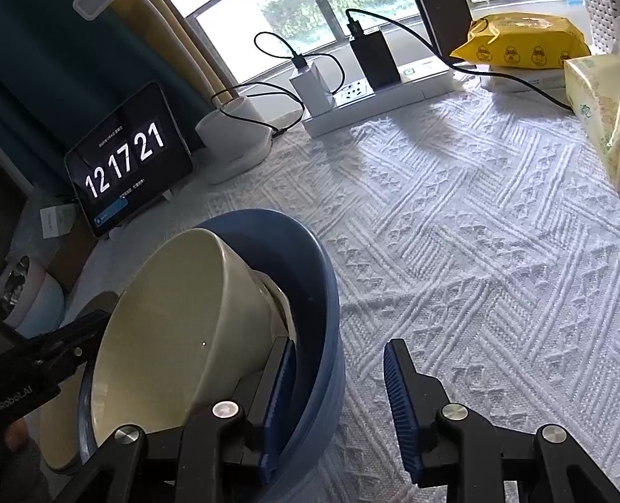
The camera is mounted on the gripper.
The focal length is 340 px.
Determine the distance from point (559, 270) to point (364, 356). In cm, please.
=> That's roughly 12 centimeters.
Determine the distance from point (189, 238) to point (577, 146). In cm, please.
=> That's roughly 28 centimeters.
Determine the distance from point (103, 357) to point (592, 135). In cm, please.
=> That's roughly 34 centimeters.
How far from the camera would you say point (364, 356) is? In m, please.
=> Its depth is about 0.18 meters.
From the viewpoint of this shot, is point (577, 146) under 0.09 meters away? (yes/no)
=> no
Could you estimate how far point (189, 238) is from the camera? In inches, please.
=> It's roughly 6 inches from the lens.
